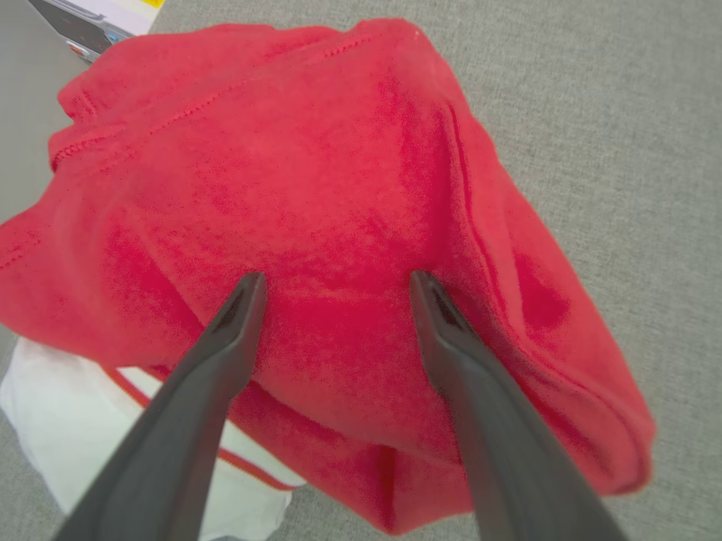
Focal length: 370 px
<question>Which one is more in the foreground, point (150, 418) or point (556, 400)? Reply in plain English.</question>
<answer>The closer one is point (150, 418).</answer>
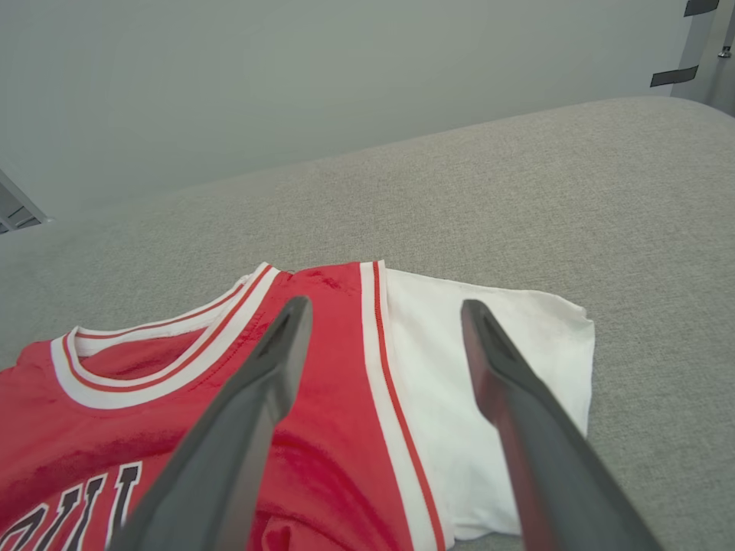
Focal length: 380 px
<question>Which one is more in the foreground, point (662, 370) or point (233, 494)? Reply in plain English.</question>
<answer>The closer one is point (233, 494).</answer>
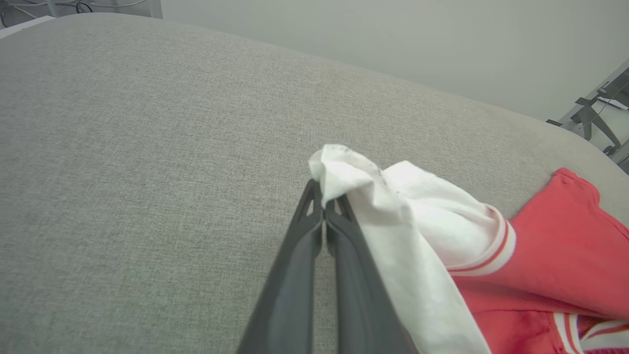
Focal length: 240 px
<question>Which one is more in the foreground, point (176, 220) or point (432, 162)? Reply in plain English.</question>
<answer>The closer one is point (176, 220).</answer>
